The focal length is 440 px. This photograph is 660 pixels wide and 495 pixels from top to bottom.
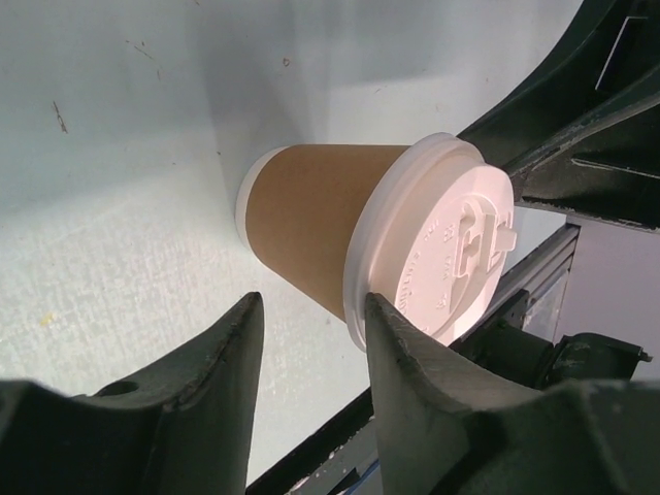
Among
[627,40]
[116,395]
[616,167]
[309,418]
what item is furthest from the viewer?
[309,418]

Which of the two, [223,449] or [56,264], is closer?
[223,449]

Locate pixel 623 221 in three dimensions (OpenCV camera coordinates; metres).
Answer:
(0.128, -0.012, 0.196)

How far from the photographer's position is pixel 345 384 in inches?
13.13

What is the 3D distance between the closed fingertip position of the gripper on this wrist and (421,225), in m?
0.044

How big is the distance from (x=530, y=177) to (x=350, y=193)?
0.083 meters

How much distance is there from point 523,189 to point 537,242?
1.456 feet

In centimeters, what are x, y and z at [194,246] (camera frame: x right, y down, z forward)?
(-6.3, 0.0, 20.2)

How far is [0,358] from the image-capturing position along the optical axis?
155 millimetres

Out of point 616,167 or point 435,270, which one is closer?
point 435,270

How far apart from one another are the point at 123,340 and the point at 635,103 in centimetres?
23.1

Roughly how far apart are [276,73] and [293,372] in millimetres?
179

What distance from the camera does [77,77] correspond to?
0.489ft

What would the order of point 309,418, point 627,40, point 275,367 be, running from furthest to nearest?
1. point 309,418
2. point 275,367
3. point 627,40

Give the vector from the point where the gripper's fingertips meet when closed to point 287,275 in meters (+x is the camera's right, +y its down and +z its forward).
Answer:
(-0.013, -0.006, 0.044)

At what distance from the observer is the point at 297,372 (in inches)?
11.30

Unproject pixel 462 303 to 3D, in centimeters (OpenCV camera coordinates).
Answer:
(5.4, 2.3, 18.1)

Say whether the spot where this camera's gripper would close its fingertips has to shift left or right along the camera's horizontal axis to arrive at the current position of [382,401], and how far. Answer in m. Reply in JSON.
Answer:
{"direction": "right", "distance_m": 0.019}

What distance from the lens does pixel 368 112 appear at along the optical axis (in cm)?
26.7

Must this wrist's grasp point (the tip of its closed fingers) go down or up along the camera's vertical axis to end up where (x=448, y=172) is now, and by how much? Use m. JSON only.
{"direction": "up", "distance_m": 0.043}

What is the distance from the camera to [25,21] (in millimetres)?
134

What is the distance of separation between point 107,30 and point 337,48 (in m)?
0.119

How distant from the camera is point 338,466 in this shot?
35.8 cm

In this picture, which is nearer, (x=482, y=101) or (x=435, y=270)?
(x=435, y=270)

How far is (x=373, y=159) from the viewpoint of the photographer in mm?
168

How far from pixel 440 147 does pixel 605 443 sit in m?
0.129

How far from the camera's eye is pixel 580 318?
76.6 centimetres
